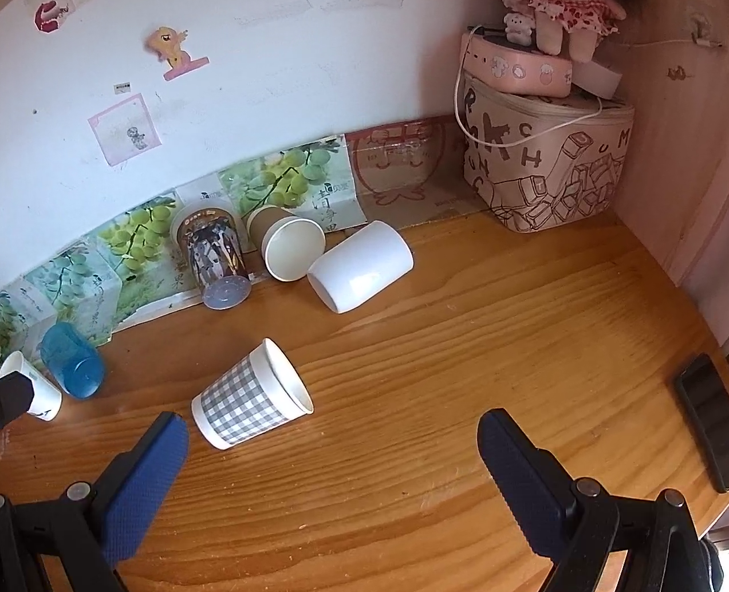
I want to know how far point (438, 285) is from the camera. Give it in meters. 0.359 m, roughly.
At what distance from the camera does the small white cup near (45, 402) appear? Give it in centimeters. 28.7 cm, roughly.
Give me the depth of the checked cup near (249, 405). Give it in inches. 9.5 in, roughly.
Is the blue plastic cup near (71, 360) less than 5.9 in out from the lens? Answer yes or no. no
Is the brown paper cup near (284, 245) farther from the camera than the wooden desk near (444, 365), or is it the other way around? The brown paper cup, I'd say.
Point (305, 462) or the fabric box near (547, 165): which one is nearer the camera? That's point (305, 462).
